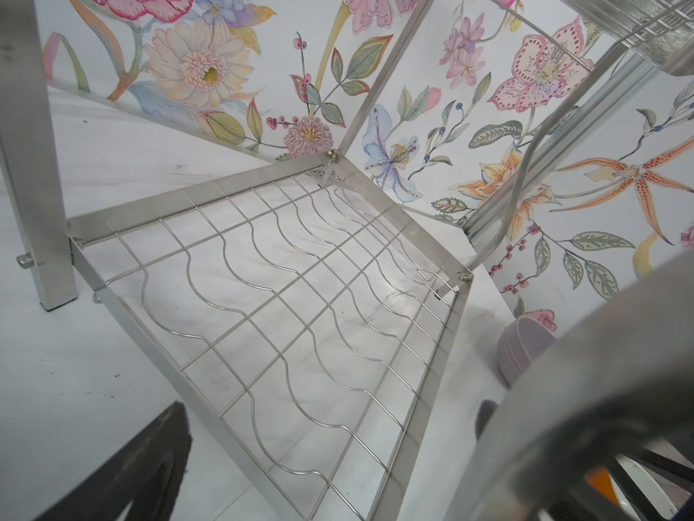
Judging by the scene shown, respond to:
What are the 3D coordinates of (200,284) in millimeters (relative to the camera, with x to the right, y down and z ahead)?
(-143, 21, 279)

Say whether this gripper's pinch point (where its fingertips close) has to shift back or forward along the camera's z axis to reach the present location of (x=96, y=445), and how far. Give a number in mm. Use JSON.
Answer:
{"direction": "forward", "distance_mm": 90}

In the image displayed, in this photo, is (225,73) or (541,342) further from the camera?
(541,342)

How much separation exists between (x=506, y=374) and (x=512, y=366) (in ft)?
0.06

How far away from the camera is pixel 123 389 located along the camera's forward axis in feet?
0.68

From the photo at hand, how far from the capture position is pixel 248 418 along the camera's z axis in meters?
0.24

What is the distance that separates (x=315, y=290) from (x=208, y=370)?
0.14 meters

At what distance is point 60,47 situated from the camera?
13.86 inches

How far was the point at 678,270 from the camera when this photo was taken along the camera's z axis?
2.71 inches

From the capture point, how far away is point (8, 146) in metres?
0.12

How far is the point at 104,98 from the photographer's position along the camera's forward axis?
1.310ft

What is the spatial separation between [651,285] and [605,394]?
0.03m

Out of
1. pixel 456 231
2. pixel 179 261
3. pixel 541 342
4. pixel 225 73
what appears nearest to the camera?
pixel 179 261

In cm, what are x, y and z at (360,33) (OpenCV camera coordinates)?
(1.9, -31.7, 43.0)

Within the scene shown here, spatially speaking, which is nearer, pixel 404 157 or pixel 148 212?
pixel 148 212

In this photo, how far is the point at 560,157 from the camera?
621 mm

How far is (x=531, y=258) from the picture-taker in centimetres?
64.8

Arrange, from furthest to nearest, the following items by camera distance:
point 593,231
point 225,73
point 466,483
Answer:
1. point 593,231
2. point 225,73
3. point 466,483

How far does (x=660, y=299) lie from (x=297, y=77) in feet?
1.62

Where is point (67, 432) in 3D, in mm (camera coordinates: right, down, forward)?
(-179, 103, 181)

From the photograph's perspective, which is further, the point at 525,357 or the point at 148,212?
the point at 525,357

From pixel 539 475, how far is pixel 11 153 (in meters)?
0.22

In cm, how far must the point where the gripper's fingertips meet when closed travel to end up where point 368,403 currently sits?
22.5

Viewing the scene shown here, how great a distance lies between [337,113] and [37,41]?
0.45 meters

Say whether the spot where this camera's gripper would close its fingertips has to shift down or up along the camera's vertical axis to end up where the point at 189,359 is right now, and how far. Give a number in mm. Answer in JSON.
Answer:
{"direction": "down", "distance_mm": 29}

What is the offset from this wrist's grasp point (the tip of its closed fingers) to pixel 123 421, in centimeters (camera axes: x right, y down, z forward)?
(-15.0, 5.6, 10.3)

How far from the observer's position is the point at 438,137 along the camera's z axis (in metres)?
0.59
